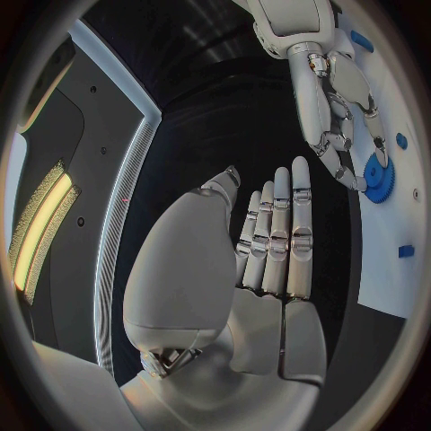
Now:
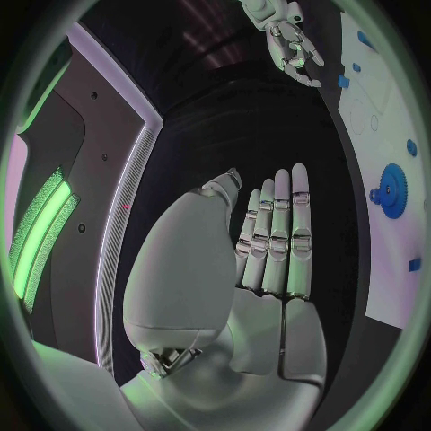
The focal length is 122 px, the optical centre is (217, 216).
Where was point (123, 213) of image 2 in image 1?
[122, 205]
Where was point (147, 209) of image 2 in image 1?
[146, 202]
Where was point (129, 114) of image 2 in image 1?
[128, 107]
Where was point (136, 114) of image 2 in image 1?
[135, 107]
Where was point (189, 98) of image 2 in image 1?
[188, 92]
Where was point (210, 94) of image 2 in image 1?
[210, 88]
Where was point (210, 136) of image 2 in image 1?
[209, 129]
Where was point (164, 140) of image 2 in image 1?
[163, 133]
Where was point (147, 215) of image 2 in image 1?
[146, 207]
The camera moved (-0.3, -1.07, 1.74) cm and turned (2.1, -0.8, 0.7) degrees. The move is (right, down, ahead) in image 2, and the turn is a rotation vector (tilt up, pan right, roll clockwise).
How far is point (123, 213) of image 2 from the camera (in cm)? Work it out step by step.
Same point in image 1: (122, 205)
Lens distortion: too large to triangulate
Estimated depth ≈ 124.2 cm
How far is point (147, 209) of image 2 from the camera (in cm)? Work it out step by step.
Same point in image 1: (146, 202)
Lens distortion: too large to triangulate
Estimated depth ≈ 107.6 cm
